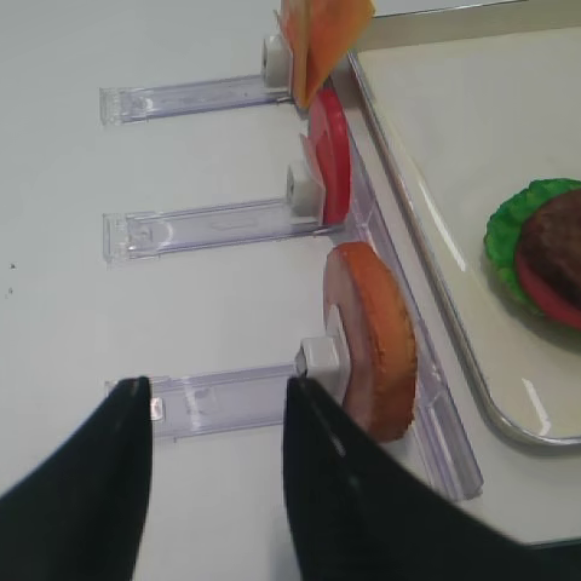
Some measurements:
Q: Operator question: is the patty at (559, 235) to the gripper's left in this view?
1: No
2: Yes
A: 1: No
Q: The tomato slice at (541, 293) is how far from the camera?
1: 19.9 inches
2: 12.8 inches
A: 2: 12.8 inches
Q: Forward distance along the tool axis, fingertips to the patty at (559, 235)?
1: 8.3 inches
2: 4.3 inches
3: 1.1 inches
4: 2.2 inches
A: 1: 8.3 inches
Q: How much lateral travel brings the tool tip in line with the tomato slice at (541, 293)?
1: 7.1 inches to the right
2: 7.1 inches to the left
A: 1: 7.1 inches to the right
